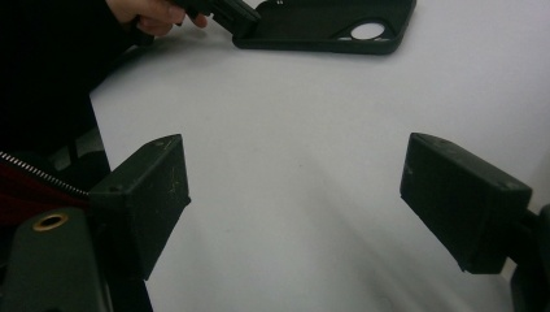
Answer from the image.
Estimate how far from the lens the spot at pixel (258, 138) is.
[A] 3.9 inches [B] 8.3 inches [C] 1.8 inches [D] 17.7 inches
B
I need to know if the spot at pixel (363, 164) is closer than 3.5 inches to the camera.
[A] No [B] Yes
A
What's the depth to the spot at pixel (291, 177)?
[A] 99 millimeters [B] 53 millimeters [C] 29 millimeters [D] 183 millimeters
D
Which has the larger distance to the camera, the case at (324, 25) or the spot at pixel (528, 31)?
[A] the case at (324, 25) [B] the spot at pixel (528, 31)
A
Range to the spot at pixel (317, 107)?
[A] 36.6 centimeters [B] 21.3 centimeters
B
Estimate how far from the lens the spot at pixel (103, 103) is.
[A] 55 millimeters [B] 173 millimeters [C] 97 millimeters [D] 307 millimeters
D
